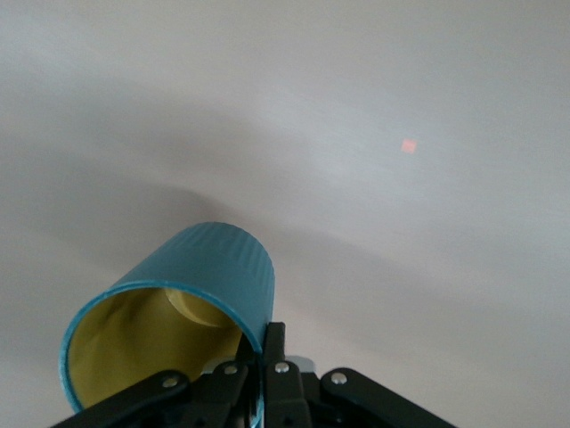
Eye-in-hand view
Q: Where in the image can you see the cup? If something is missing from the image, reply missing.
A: (x=217, y=273)
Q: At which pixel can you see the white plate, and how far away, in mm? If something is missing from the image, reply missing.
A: missing
